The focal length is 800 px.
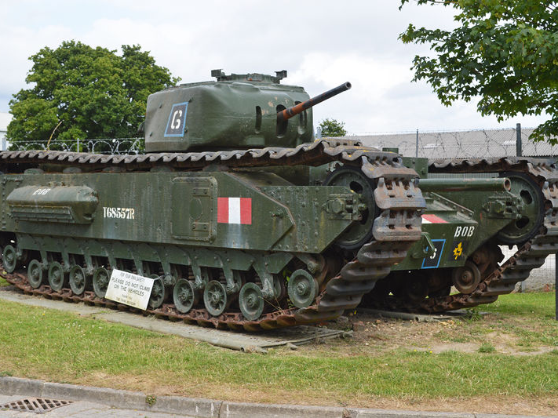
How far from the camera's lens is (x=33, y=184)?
14.4 meters

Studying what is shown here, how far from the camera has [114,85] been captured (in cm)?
4425

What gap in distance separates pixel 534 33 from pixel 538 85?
2.81 meters

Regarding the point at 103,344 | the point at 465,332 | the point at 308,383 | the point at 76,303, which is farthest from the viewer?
the point at 76,303

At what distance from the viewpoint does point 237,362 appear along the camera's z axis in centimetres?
849

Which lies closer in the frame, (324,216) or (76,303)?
(324,216)

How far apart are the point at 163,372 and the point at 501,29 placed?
1017 cm

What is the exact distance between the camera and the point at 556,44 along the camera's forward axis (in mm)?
13667

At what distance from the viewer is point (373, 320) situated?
1217 centimetres

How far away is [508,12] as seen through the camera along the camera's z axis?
52.3ft

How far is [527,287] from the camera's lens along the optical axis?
16758 millimetres

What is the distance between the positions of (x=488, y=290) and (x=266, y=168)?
156 inches

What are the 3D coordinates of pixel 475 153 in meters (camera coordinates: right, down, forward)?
(8.66, -2.45, 35.09)

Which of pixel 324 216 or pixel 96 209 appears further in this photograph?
pixel 96 209

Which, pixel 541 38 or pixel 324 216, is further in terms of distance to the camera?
pixel 541 38

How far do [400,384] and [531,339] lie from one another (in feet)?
12.0

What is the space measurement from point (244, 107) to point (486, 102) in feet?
23.2

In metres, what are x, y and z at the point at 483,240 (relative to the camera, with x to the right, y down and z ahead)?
(3.10, 0.48, 12.09)

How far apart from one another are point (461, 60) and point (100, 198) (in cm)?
786

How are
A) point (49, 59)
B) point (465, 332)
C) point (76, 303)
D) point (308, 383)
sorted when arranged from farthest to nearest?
point (49, 59), point (76, 303), point (465, 332), point (308, 383)

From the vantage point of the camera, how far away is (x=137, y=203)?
1223cm

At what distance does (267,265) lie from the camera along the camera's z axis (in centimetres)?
1044

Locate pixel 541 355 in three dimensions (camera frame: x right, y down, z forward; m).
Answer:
(3.03, 1.69, 9.21)
